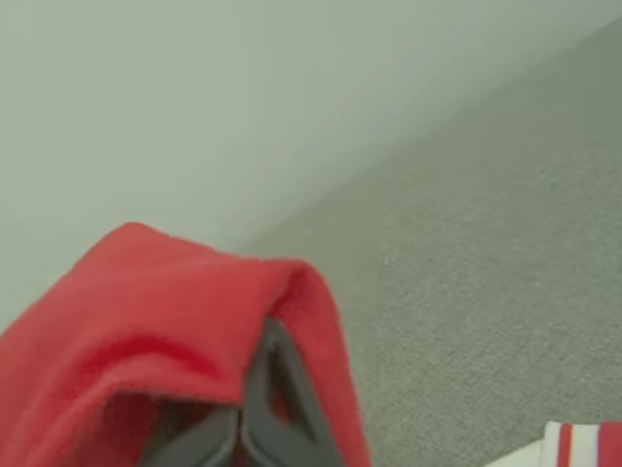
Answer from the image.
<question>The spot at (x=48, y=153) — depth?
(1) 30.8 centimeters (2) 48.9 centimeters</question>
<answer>(2)</answer>
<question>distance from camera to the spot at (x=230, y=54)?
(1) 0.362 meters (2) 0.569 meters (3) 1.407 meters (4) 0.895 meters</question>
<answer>(2)</answer>
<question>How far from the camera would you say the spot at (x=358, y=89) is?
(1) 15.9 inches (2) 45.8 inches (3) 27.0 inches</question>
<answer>(3)</answer>
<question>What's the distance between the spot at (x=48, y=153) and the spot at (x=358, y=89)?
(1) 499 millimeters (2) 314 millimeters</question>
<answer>(2)</answer>
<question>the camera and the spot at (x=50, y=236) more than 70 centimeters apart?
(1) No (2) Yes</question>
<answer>(1)</answer>
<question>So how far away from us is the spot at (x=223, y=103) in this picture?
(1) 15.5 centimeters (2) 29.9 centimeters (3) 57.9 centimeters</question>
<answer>(3)</answer>
